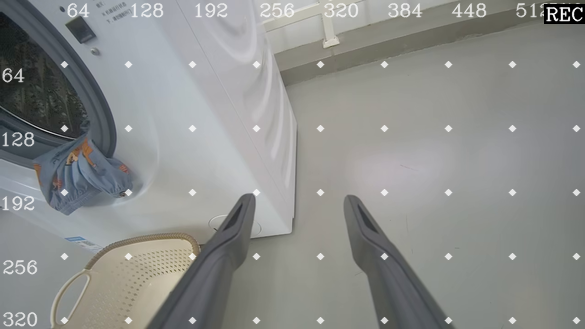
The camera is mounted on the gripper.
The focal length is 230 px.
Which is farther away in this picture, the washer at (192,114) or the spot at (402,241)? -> the spot at (402,241)
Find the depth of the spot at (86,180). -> 0.355 m
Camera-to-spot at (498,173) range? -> 0.438 m
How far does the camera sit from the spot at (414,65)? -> 0.815 m
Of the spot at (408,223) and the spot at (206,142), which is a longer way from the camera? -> the spot at (408,223)
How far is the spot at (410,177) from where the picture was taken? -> 0.500 m
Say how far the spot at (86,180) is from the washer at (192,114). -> 0.245 m
